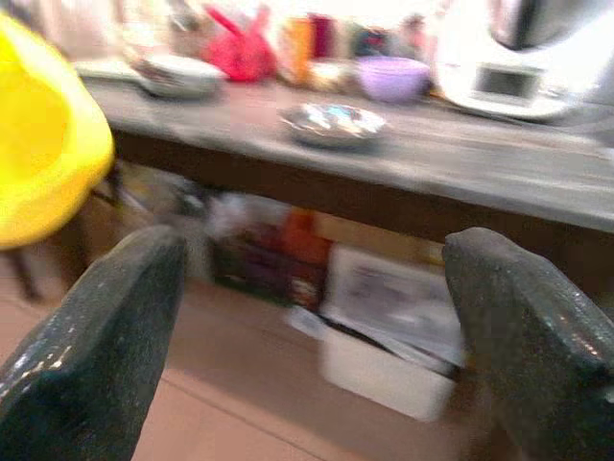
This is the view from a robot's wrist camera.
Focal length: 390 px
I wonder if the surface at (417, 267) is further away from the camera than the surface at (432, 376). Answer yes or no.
yes
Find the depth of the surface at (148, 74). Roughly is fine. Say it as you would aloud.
seven hundred sixty-three millimetres
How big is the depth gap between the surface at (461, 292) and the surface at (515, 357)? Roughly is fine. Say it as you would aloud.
twenty-one millimetres
